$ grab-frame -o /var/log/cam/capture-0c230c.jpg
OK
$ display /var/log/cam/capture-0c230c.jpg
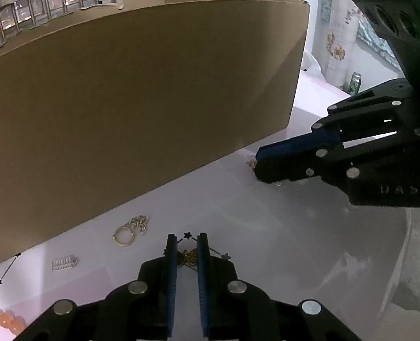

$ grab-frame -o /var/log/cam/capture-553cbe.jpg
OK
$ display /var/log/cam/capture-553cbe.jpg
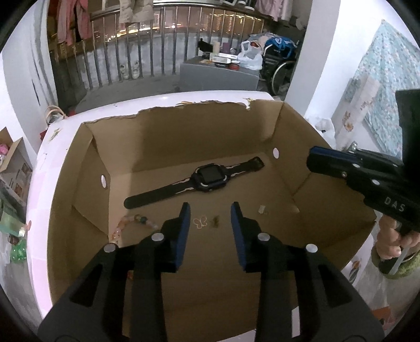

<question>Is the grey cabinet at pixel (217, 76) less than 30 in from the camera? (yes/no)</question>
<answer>no</answer>
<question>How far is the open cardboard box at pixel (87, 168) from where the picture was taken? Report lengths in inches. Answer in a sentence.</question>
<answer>The depth of the open cardboard box at pixel (87, 168) is 5.9 in.</answer>
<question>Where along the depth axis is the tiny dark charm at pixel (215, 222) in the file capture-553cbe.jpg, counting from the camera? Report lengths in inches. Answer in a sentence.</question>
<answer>The image puts the tiny dark charm at pixel (215, 222) in the file capture-553cbe.jpg at a depth of 8.1 in.</answer>
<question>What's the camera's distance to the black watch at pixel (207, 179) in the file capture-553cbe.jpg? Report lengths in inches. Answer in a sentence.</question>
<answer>Relative to the camera, the black watch at pixel (207, 179) in the file capture-553cbe.jpg sits at a depth of 9.2 in.</answer>
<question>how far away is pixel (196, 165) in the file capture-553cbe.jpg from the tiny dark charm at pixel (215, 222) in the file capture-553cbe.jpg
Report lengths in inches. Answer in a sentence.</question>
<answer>The actual distance between the tiny dark charm at pixel (215, 222) in the file capture-553cbe.jpg and pixel (196, 165) in the file capture-553cbe.jpg is close to 3.9 in.</answer>
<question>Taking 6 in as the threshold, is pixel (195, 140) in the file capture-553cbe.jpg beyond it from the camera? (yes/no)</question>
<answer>yes</answer>
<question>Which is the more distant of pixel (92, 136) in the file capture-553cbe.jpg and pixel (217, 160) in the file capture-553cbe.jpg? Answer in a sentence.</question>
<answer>Checking pixel (92, 136) in the file capture-553cbe.jpg against pixel (217, 160) in the file capture-553cbe.jpg, the farther from the camera turns out to be pixel (217, 160) in the file capture-553cbe.jpg.</answer>
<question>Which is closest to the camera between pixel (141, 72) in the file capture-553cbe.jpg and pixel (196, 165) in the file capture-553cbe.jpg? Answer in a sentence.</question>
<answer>For pixel (141, 72) in the file capture-553cbe.jpg versus pixel (196, 165) in the file capture-553cbe.jpg, closer to the camera is pixel (196, 165) in the file capture-553cbe.jpg.</answer>
